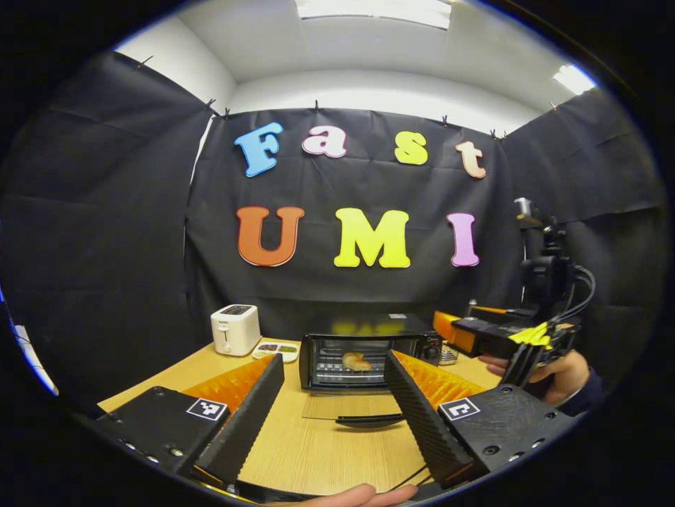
Operator: Which one is closer up, the point at (373, 386) or the point at (418, 284)?
(1) the point at (418, 284) (2) the point at (373, 386)
Robot: 2
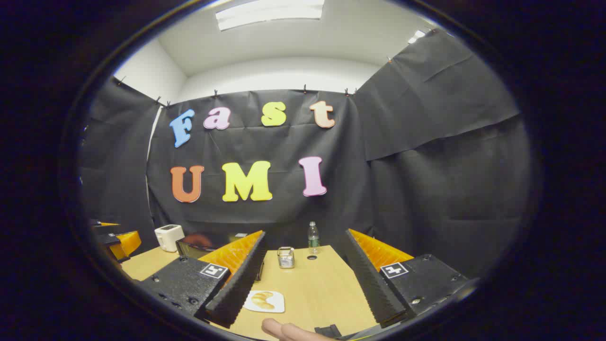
Operator: Which one is closer up, the point at (283, 243) or the point at (240, 96)?
(1) the point at (240, 96) (2) the point at (283, 243)
Robot: 2
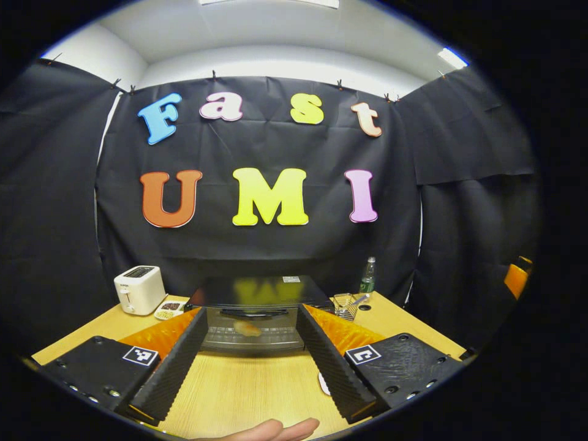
Operator: Which one is closer up, the point at (209, 208) or the point at (288, 79)?
(1) the point at (209, 208) (2) the point at (288, 79)
Robot: 1
